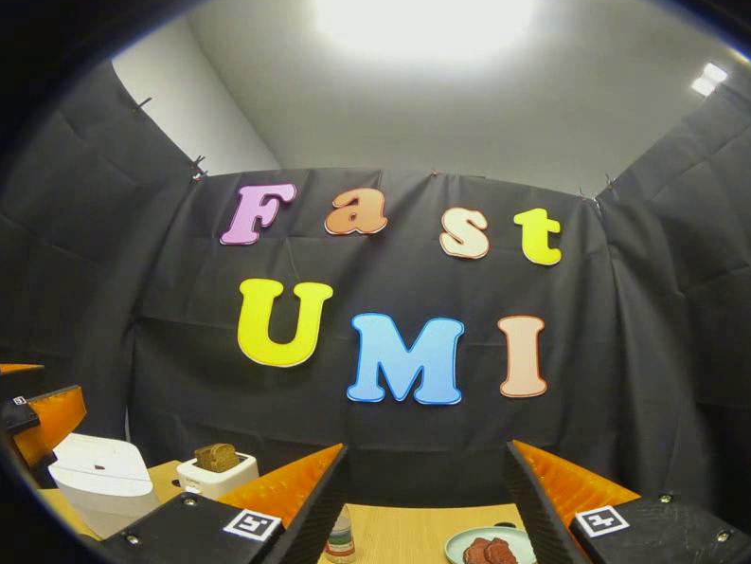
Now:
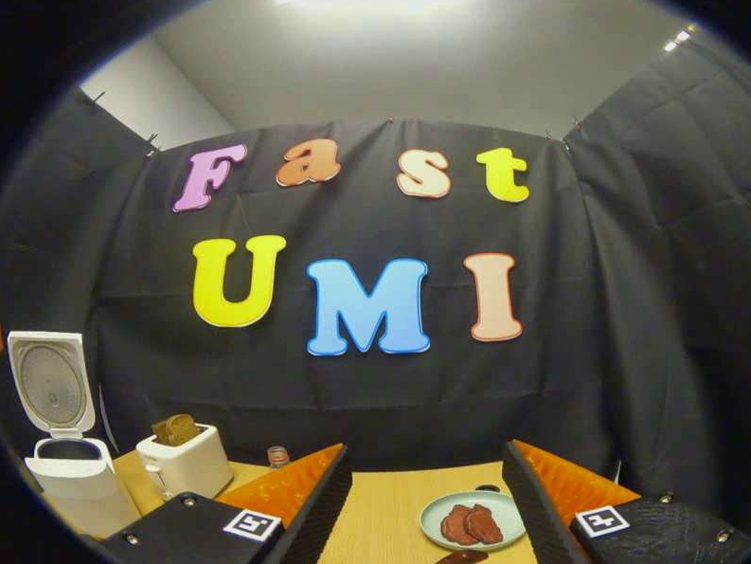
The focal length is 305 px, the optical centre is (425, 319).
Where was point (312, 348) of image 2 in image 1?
[351, 393]
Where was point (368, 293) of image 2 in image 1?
[408, 348]
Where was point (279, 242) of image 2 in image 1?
[326, 291]
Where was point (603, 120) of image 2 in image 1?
[635, 182]
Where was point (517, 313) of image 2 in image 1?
[543, 372]
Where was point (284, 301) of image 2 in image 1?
[327, 347]
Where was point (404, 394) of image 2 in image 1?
[434, 441]
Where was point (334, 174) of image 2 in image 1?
[381, 228]
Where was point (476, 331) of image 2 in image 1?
[505, 388]
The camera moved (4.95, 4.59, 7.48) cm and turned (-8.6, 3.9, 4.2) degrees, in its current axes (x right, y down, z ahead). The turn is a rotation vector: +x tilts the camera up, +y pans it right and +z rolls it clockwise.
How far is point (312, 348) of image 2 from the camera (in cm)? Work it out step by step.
Same point in image 1: (351, 393)
Lens distortion: too large to triangulate
Estimated depth ≈ 80.1 cm
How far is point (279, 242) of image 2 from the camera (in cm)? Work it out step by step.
Same point in image 1: (326, 291)
Lens distortion: too large to triangulate
Estimated depth ≈ 82.3 cm
